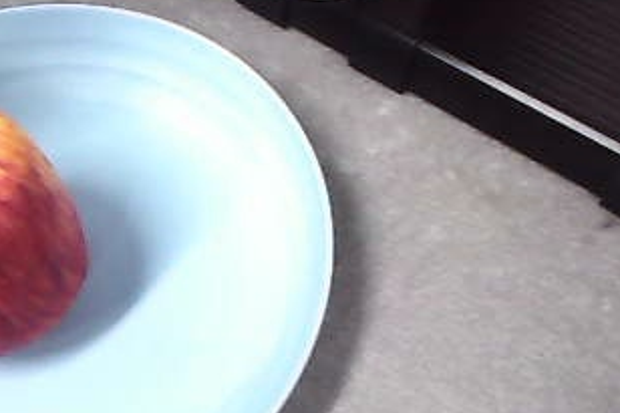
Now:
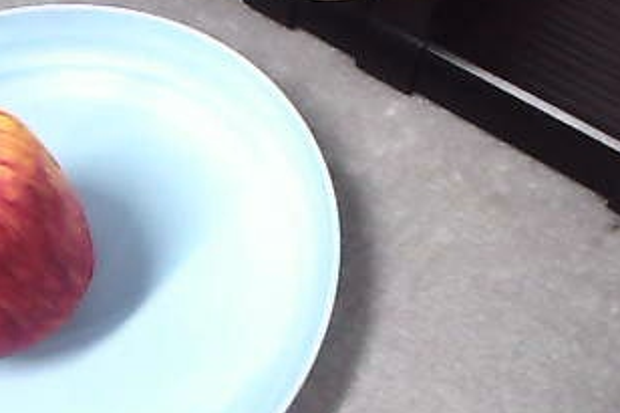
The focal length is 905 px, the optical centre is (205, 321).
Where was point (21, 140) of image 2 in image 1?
[13, 139]
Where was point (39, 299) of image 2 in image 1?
[32, 298]
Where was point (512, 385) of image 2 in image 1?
[505, 383]
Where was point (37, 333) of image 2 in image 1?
[31, 332]
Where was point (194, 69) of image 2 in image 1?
[187, 68]
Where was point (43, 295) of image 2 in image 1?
[36, 294]
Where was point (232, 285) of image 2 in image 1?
[226, 284]
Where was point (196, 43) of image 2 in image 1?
[189, 42]
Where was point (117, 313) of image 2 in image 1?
[111, 312]
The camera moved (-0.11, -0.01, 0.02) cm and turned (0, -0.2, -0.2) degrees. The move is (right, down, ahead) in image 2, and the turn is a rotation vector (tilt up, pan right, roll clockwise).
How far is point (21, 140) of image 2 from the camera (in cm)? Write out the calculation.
In image 1: (13, 139)
Lens distortion: small
With the camera's turn undone = (13, 139) rotated by (0, 0.2, 0.2) degrees = (17, 138)
Disparity in x = 17 - 21 = -4 px, too small to triangulate
Depth ~ 25.2 cm
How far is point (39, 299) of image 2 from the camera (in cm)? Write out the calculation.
In image 1: (32, 298)
Lens distortion: small
With the camera's turn undone = (32, 298) rotated by (0, 0.2, 0.2) degrees = (35, 297)
Disparity in x = 35 - 39 = -4 px, too small to triangulate
Depth ~ 25.9 cm
